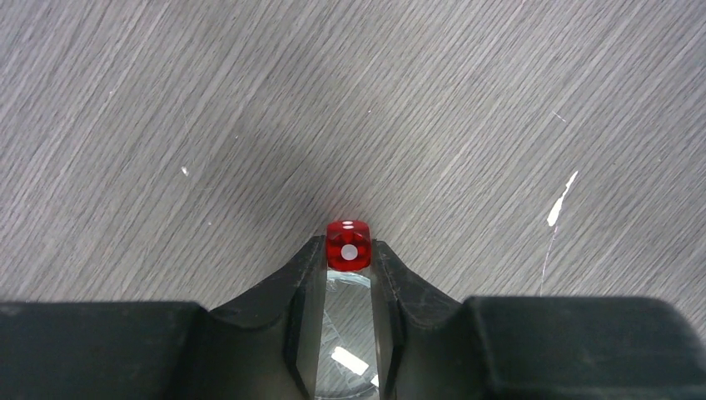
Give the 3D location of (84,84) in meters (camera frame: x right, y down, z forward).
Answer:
(-0.107, -0.046, 0.142)

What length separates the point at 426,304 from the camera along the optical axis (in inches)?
3.07

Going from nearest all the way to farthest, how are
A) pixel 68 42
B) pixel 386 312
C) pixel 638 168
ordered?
pixel 386 312 → pixel 68 42 → pixel 638 168

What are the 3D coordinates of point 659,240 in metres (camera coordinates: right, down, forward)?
(0.144, 0.019, 0.167)

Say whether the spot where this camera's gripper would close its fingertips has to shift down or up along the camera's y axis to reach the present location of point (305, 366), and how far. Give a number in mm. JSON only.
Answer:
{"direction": "down", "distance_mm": 26}

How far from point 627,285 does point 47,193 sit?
0.867 feet

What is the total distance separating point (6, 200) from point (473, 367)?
19.4 centimetres

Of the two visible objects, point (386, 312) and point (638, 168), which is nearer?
point (386, 312)

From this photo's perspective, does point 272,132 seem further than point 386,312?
Yes

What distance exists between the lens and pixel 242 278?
0.160m

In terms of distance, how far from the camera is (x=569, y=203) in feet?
0.530

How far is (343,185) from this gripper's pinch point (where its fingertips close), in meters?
0.026

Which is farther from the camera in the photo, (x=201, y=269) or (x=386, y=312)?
(x=201, y=269)

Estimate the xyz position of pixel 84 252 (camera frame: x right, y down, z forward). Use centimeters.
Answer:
(-11.7, 2.3, 15.5)

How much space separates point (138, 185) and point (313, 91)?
8.3 centimetres

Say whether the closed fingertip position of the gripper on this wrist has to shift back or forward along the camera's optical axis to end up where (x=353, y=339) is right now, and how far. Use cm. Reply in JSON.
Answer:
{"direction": "forward", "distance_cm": 1.9}

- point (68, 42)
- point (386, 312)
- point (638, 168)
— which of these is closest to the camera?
point (386, 312)

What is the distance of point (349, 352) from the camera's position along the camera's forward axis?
0.170m

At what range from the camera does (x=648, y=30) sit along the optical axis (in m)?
0.149

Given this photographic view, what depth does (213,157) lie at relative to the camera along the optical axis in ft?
0.492

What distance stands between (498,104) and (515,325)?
13.8cm

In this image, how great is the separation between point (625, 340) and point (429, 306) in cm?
4.7

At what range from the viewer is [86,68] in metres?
0.141

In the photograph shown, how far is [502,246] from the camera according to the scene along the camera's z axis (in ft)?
0.536

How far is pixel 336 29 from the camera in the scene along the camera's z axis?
143 millimetres

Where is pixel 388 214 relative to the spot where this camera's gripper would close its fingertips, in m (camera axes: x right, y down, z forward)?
(0.019, -0.012, 0.009)

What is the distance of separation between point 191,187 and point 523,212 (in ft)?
0.478
